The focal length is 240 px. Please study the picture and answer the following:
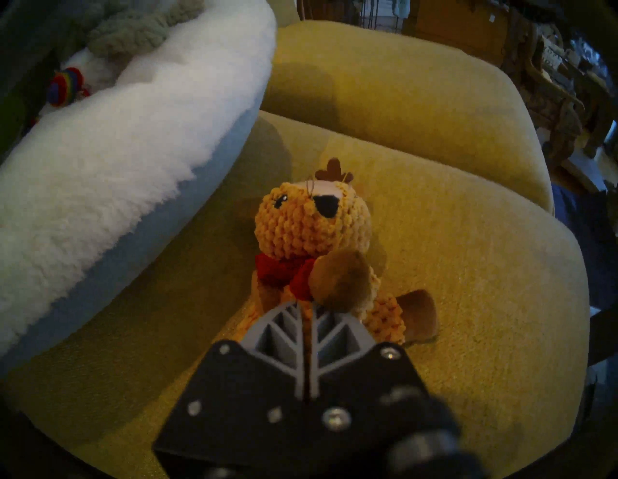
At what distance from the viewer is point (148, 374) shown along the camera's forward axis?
5.01 inches

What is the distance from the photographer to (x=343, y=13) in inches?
104.84

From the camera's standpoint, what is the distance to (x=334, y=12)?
2.55 metres

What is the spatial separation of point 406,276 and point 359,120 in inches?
10.11

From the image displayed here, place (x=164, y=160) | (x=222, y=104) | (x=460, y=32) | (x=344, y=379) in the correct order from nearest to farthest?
(x=344, y=379), (x=164, y=160), (x=222, y=104), (x=460, y=32)

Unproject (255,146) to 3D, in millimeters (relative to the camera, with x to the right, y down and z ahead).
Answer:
(-56, -100, 242)

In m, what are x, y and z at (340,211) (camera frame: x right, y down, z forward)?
(0.016, -0.014, 0.111)

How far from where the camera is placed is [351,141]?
0.26 metres

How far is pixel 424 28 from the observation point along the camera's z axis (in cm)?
277.4

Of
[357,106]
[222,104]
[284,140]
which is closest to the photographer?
[222,104]

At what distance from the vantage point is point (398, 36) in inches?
20.42

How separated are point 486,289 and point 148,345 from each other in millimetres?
229

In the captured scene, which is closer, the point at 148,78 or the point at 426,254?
the point at 148,78

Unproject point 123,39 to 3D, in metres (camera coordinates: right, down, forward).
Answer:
(-0.133, -0.144, 0.121)

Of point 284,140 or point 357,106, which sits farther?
point 357,106

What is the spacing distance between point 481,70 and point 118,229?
27.09 inches

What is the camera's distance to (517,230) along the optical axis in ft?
0.59

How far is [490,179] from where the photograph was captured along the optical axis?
11.23 inches

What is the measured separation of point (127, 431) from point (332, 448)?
149mm

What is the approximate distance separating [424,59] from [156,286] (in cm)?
58.9

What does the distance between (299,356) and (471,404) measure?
115 millimetres

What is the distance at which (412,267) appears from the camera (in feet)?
0.52

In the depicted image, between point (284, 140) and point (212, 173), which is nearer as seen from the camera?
point (212, 173)
